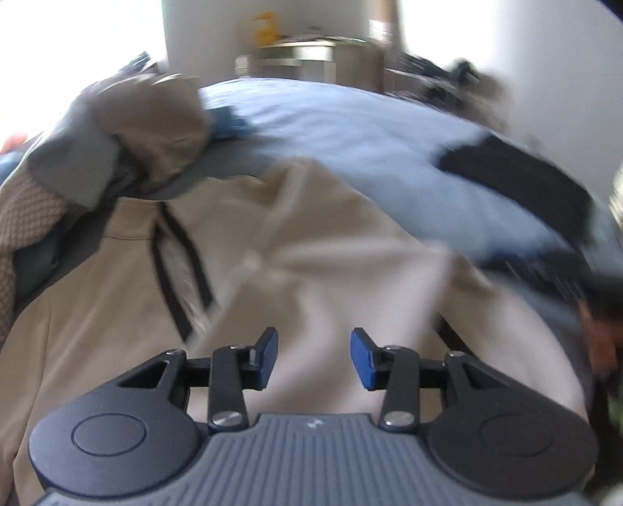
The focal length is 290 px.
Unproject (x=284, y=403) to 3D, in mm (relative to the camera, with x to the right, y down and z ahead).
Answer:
(-20, 90, 178)

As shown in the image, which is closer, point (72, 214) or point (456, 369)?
point (456, 369)

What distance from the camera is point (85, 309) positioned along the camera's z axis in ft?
0.79

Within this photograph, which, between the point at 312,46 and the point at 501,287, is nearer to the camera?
the point at 501,287

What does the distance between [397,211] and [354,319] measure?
17.0 centimetres

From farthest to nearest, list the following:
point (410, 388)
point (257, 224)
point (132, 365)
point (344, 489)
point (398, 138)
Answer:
point (398, 138)
point (257, 224)
point (132, 365)
point (410, 388)
point (344, 489)

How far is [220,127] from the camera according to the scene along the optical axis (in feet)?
1.77

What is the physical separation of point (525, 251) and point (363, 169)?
26.0 centimetres

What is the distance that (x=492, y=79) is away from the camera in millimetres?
1146

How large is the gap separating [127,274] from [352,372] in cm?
24.7

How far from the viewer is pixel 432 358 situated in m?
0.20

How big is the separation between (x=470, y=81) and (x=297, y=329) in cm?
177.5

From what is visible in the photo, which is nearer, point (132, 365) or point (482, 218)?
point (132, 365)

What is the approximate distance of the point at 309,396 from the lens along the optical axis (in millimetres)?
180

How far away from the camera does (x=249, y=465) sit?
48mm

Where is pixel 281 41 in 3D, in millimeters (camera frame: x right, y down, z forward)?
(-240, -1666, 1656)

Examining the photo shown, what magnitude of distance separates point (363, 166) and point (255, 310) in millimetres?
302

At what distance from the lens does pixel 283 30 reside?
1719mm

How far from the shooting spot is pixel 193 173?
1.516ft

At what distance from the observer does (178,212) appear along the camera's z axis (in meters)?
0.33

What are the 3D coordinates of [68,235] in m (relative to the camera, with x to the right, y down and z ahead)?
(-0.407, -0.053, 0.352)

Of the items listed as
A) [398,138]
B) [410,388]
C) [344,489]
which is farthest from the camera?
[398,138]

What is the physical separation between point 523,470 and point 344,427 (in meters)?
0.04
